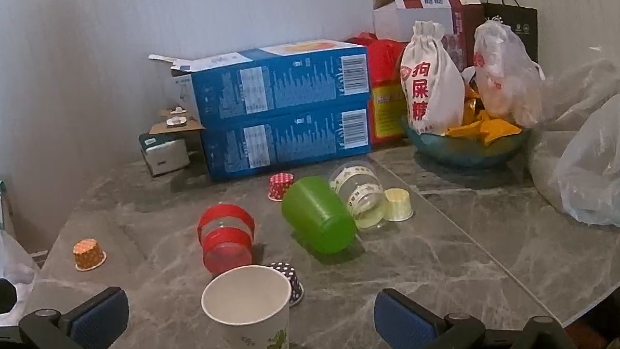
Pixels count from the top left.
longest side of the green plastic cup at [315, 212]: 101 mm
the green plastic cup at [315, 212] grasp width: 65 mm
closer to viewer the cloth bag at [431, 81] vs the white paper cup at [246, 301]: the white paper cup
